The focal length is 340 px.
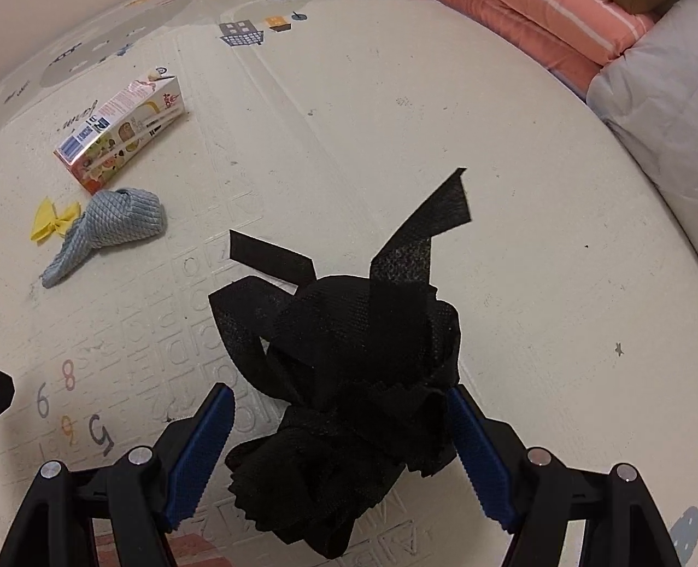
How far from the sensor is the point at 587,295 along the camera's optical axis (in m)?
0.198

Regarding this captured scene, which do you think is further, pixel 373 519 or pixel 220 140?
pixel 220 140

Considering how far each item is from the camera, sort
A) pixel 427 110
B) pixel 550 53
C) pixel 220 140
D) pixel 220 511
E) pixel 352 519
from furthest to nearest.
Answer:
pixel 550 53, pixel 427 110, pixel 220 140, pixel 220 511, pixel 352 519

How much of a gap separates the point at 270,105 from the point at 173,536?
32.6cm

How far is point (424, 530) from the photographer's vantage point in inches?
5.33

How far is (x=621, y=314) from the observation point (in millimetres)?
193

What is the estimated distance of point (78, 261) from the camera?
7.38 inches

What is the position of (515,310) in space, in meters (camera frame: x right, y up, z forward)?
(0.103, -0.015, 0.191)

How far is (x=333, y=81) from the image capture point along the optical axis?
0.283 metres

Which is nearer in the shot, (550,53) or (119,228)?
(119,228)

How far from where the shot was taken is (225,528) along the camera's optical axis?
0.132 metres

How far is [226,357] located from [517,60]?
0.504m

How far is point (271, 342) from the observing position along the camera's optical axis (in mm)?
130

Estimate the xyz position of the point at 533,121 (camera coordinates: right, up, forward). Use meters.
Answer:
(0.191, 0.170, 0.283)

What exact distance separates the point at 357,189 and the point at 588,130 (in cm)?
31.2

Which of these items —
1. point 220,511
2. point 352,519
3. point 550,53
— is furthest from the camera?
point 550,53

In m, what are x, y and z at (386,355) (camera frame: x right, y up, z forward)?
(0.012, -0.024, 0.110)

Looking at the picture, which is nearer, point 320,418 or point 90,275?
point 320,418

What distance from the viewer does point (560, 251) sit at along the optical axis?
0.697 ft

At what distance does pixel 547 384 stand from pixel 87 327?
0.295 m

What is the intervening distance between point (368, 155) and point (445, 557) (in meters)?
0.265

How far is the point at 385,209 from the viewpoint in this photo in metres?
0.217

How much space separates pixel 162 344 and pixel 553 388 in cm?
23.4
